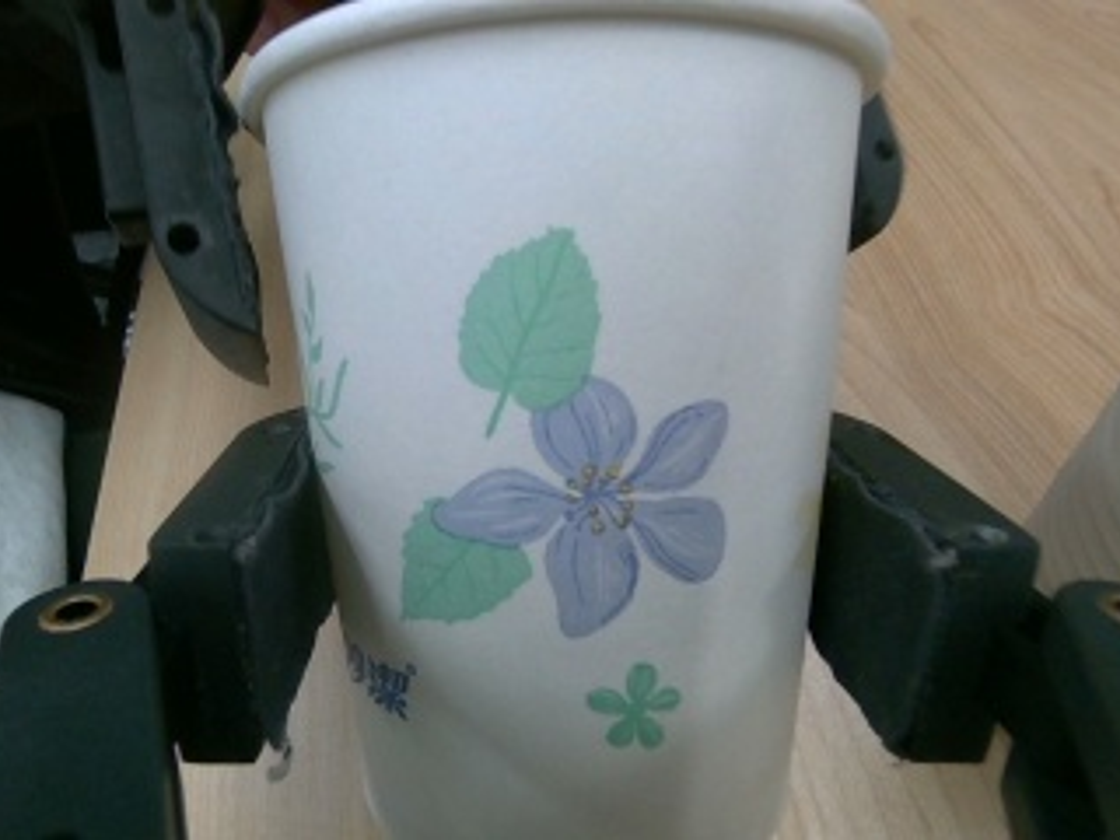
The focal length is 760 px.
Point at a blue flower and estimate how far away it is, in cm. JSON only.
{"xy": [614, 516], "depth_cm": 6.7}
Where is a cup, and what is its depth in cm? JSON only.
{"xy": [561, 166], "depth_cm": 5.9}
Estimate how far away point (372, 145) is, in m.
0.063
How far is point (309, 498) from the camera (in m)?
0.080
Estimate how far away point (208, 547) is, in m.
0.065
